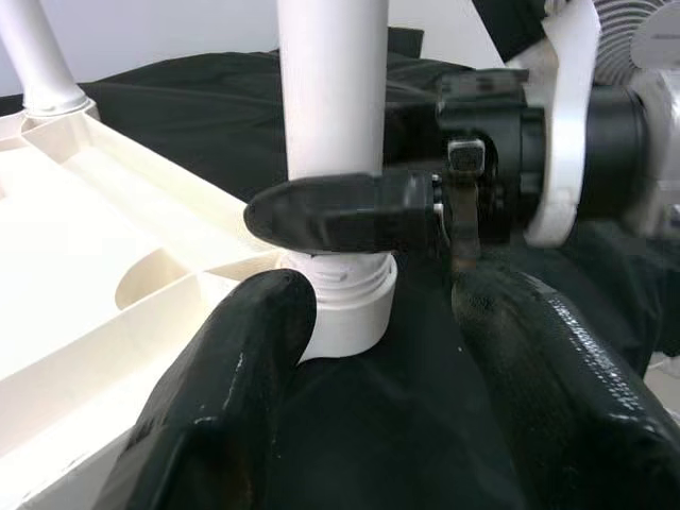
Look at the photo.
more distant: the spot at column 526, row 83 or the spot at column 559, row 279 = the spot at column 559, row 279
more distant: the spot at column 294, row 63 or the spot at column 568, row 338 = the spot at column 294, row 63
more distant: the spot at column 274, row 279 or the spot at column 492, row 224 = the spot at column 492, row 224
